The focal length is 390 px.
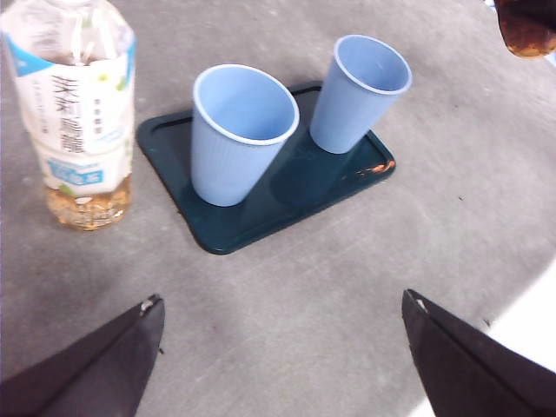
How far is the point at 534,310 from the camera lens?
0.440 metres

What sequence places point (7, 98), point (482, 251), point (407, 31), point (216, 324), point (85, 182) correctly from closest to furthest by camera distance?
point (85, 182) < point (216, 324) < point (7, 98) < point (482, 251) < point (407, 31)

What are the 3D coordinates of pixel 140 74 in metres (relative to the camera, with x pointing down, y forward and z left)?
(-0.150, 0.441, 0.161)

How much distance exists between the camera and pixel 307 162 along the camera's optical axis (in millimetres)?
447

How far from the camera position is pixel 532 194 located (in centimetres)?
55.5

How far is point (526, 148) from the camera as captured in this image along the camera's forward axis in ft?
2.014

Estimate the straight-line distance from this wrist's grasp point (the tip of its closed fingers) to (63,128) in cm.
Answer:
18.4

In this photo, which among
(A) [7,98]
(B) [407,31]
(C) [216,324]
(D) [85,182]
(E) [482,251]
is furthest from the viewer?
(B) [407,31]

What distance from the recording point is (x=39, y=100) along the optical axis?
0.215 metres

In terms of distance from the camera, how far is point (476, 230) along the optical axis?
18.86 inches

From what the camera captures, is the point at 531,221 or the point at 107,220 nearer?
the point at 107,220

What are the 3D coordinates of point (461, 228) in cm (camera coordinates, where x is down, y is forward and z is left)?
(2.3, 47.4, -21.2)

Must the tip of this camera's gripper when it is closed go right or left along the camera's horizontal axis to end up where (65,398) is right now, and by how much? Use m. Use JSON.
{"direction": "left", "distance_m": 0.043}

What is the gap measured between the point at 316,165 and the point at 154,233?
0.195 m

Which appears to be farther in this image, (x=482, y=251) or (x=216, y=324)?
(x=482, y=251)

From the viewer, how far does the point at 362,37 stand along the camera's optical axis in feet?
1.358

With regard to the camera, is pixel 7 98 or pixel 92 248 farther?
pixel 7 98

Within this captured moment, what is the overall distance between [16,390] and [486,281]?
0.461 meters

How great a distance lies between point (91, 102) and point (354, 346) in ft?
0.920

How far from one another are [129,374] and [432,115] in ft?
1.879

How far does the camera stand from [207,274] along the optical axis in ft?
1.122

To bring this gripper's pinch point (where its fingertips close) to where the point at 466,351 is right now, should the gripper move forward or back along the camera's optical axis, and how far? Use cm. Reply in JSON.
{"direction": "back", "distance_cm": 3.8}

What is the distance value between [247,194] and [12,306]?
0.669 feet

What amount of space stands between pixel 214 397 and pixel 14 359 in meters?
0.139

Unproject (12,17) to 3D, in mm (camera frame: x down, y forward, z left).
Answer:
(-92, 189, 131)

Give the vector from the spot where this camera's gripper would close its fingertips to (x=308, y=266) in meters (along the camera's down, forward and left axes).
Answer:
(0.026, 0.256, -0.022)

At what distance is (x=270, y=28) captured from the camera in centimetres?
56.8
